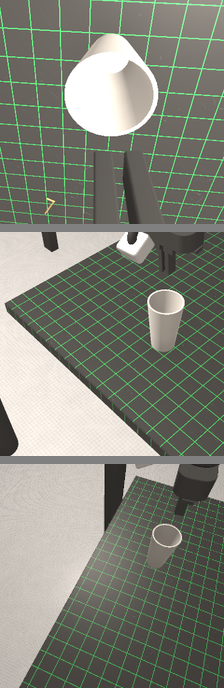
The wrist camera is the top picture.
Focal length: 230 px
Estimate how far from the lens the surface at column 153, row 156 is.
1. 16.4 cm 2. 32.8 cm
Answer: 2
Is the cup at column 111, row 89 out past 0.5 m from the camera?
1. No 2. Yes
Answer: 1
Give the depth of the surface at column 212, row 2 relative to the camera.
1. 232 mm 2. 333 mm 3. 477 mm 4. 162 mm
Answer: 1
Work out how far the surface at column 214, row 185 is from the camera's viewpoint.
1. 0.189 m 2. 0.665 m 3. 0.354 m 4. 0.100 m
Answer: 3
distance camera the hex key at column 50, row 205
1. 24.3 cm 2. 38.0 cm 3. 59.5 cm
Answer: 2
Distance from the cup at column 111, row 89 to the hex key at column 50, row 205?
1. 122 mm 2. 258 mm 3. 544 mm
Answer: 2
